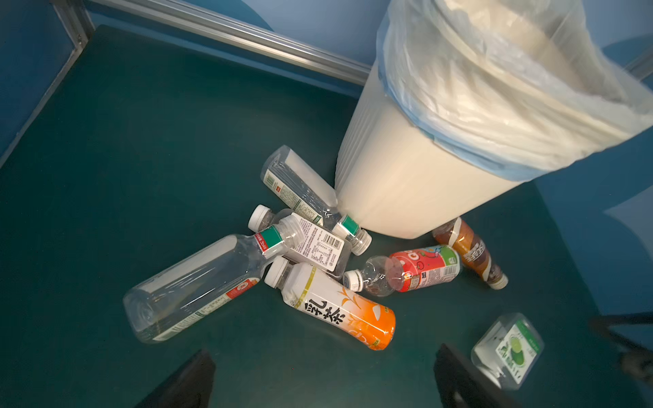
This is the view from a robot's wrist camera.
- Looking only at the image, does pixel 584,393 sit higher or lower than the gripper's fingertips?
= lower
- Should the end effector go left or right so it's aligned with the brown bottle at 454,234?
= right
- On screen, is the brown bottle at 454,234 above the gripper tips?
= yes
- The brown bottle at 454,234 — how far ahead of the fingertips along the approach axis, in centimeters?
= 29.7
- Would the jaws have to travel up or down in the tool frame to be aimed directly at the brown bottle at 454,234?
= down
